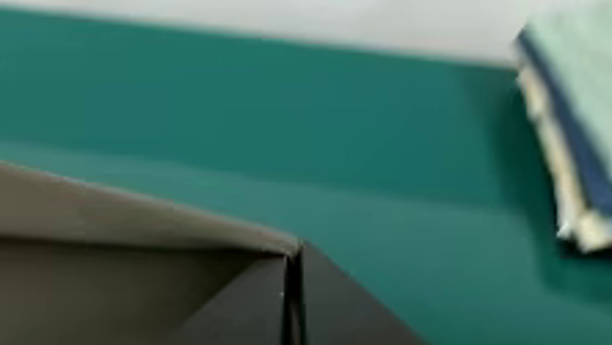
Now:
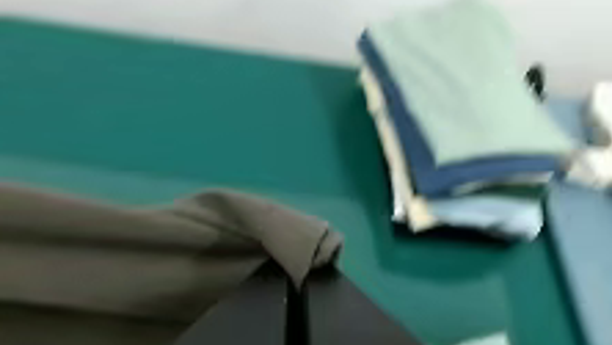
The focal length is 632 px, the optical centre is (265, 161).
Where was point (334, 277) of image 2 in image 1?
on the gripper
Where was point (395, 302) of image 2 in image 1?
[555, 341]
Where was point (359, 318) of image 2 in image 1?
on the gripper
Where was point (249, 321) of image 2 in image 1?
on the gripper
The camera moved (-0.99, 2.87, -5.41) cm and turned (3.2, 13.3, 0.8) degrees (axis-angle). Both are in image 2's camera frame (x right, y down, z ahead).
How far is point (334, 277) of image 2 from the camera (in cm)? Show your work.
Match in image 1: it moves with the camera, so can't triangulate
Depth ≈ 14.3 cm
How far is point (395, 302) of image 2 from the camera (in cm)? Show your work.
Match in image 1: (555, 341)
Lens distortion: small
Corrected for the turn = (555, 341) rotated by (-3.2, -13.3, -0.8) degrees = (398, 362)
Shift in y = 362 − 302 = 60 px
Pixels from centre = 362 − 161 = 201 px
Depth = (focal length × move down − pixels from centre × move ahead) ÷ shift = (632 × 2.87 − 201 × (-5.41)) ÷ 60 = (1813.84 − (-1087.41)) ÷ 60 = 2901.25 ÷ 60 = 48.4 cm
